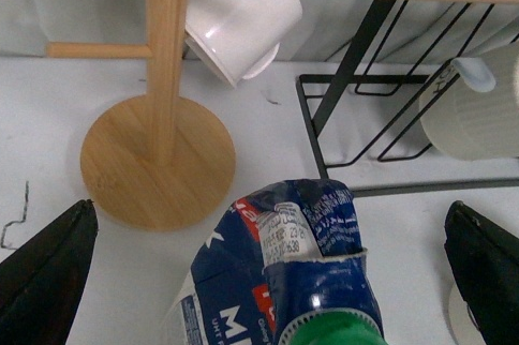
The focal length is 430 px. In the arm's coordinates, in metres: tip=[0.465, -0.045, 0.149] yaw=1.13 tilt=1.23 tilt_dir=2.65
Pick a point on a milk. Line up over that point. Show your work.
Milk: at (305, 270)
Going straight down, the gripper lands at: (200, 330)
Gap right in the picture ~ 0.017 m
Gap up in the picture ~ -0.005 m (as if seen from straight overhead; perspective puts the point's pixel above the landing spot)
Picture right, in the arm's axes = (cos(yaw), sin(yaw)) = (cos(1.13), sin(1.13)) = (0.427, 0.904)
Picture up, in the arm's axes = (-sin(yaw), cos(yaw)) = (-0.904, 0.427)
Move = gap right * picture right + gap up * picture up = 0.017 * (0.427, 0.904) + (-0.005) * (-0.904, 0.427) = (0.012, 0.013) m
Target = tip + move = (0.465, -0.045) + (0.012, 0.013) = (0.477, -0.032) m
Distance to move = sqrt(0.012**2 + 0.013**2) = 0.018 m
Lined up to begin with (within 0.02 m)? 0.018 < 0.02, so yes
